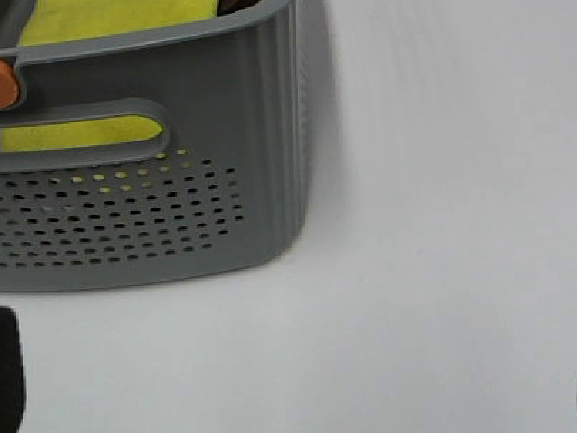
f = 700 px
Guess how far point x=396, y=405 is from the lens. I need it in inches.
Around 14.5 inches.
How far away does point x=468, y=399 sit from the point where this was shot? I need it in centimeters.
Around 36.7 centimeters.
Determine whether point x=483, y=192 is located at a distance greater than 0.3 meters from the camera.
Yes.
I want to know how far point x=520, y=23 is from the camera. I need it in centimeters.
Around 53.7 centimeters.
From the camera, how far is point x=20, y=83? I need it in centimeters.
Around 27.0 centimeters.
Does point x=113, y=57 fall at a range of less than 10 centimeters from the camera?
No.
